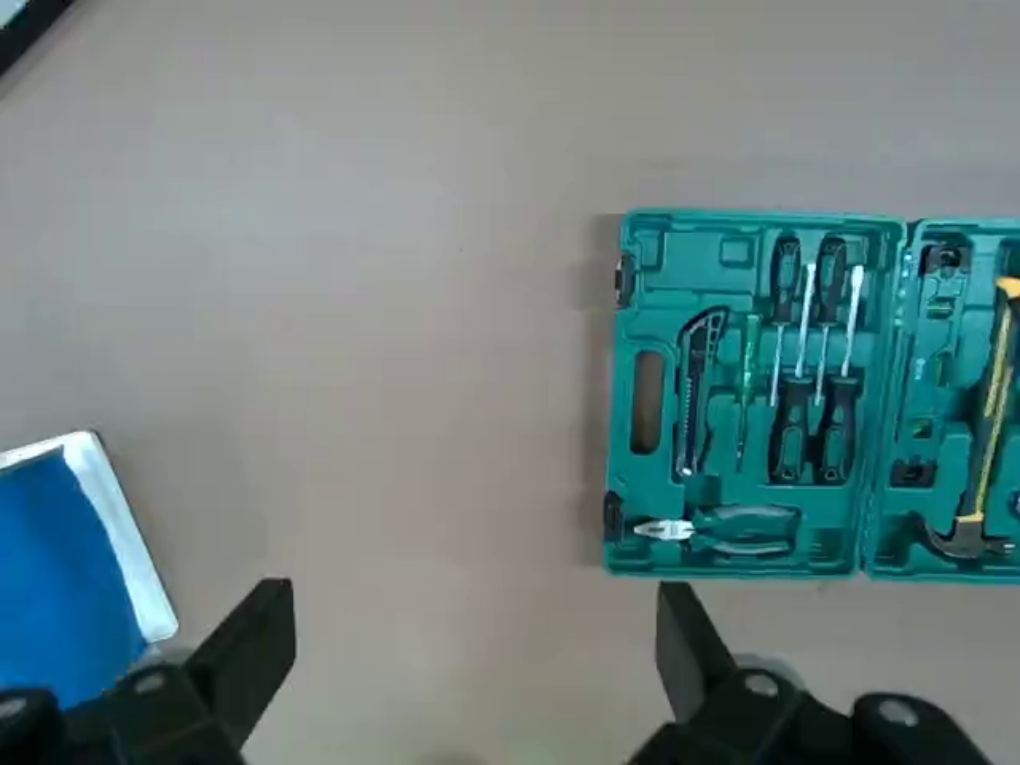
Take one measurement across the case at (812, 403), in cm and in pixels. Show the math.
Real span ≈ 35.5 cm
Edges: (811, 576), (815, 214)
Span in the image = sqrt((815 - 811)^2 + (576 - 214)^2) = 362 px
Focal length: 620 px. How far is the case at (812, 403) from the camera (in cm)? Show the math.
Depth = focal length * real span / span in the image = 620 * 35.5 / 362 = 60.8 cm
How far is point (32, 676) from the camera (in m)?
0.51
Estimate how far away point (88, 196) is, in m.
0.58
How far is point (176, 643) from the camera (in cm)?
67.2
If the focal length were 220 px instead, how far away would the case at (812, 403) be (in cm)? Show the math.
Depth = focal length * real span / span in the image = 220 * 35.5 / 362 = 21.6 cm
